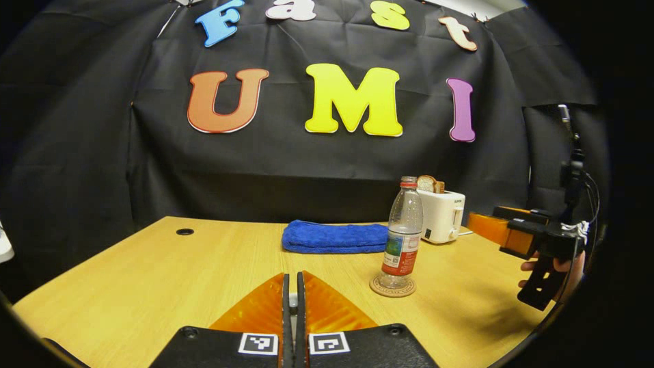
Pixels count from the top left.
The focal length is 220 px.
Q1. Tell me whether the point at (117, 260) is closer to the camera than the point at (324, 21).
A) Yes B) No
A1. A

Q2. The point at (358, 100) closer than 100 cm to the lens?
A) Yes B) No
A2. A

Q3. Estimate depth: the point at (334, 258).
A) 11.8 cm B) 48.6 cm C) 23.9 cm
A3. B

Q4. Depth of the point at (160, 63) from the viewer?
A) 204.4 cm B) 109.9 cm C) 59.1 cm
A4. C

